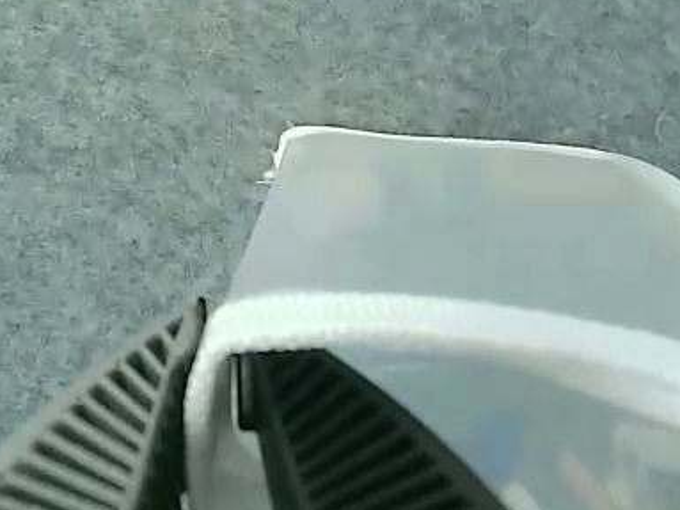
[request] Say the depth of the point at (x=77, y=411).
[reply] 104 millimeters
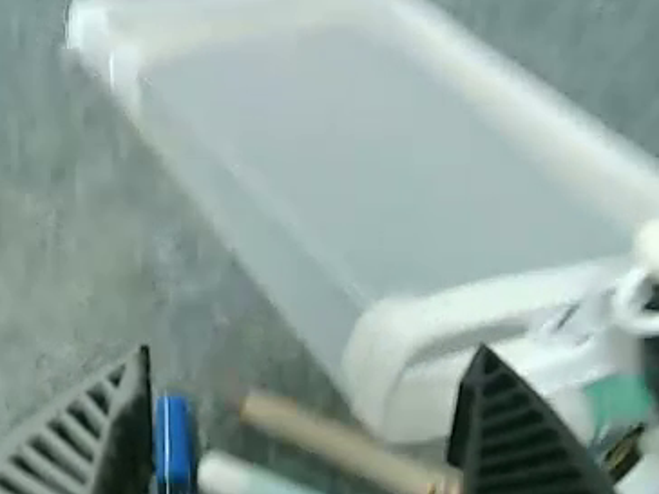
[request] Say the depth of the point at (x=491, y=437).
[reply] 112 millimeters
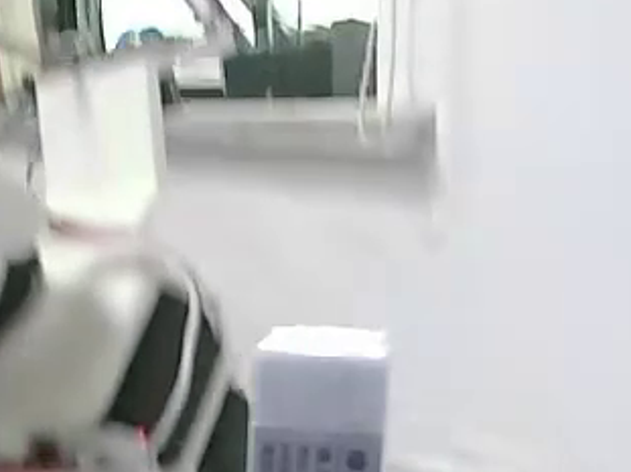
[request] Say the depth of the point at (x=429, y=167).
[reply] 660 millimeters
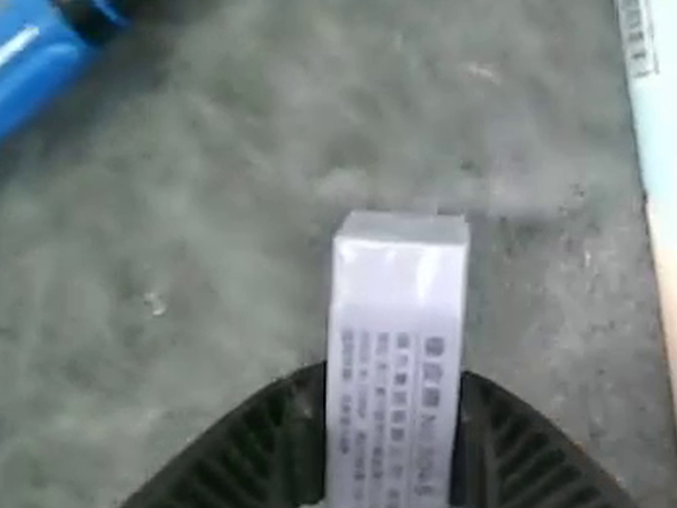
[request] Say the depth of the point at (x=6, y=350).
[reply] 138 millimeters
